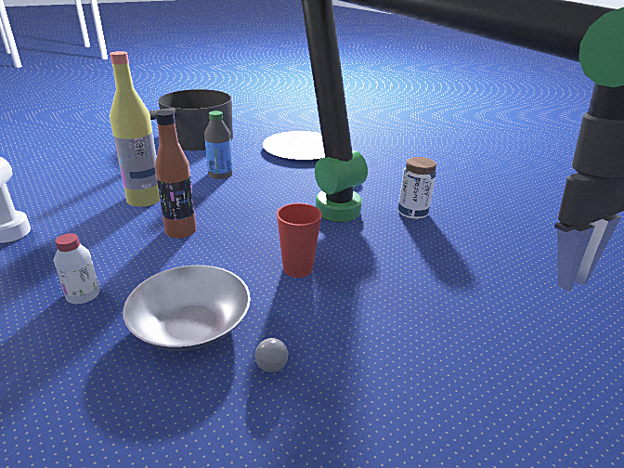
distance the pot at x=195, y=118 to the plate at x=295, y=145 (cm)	28.1
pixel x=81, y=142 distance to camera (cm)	125.3
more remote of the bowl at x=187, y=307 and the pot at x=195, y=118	pot
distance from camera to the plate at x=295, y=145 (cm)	127.2
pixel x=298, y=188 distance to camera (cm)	104.8
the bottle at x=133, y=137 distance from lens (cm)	87.4
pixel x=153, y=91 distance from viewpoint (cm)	172.3
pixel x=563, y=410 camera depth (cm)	56.0
